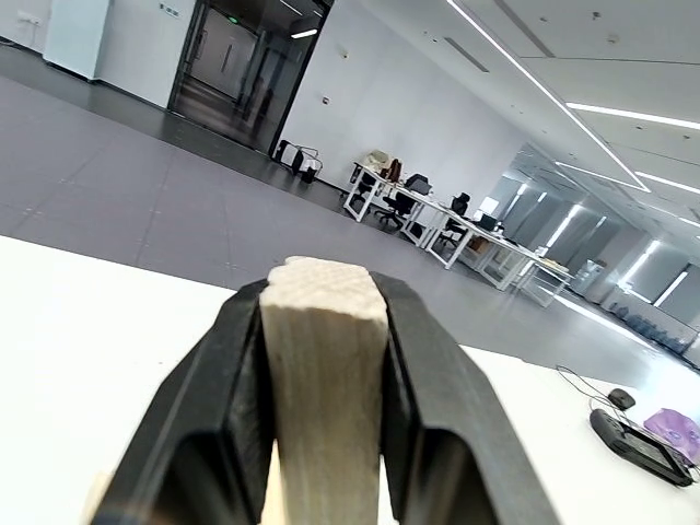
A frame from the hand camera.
(1) Measured from the camera, is pixel 289,324 farther than pixel 602,439?
Solution: no
(2) Pixel 44,479 is how far from the camera? In inches, please.
Solution: around 8.5 in
(3) Please tell me the depth of pixel 266,294 as seen from the camera. In inches, please.
Solution: around 2.6 in
(4) i need the depth for pixel 347,499
In inches, please.
Solution: around 3.0 in
(5) Length of the straight line joining pixel 82,464 and pixel 266,294? In inches, please.
Solution: around 10.9 in
(6) Tell me the distance from the viewpoint to pixel 82,464. In inches, please.
Solution: around 9.3 in
(7) How far does the camera sit from pixel 45,371? In inches, please.
Solution: around 10.9 in
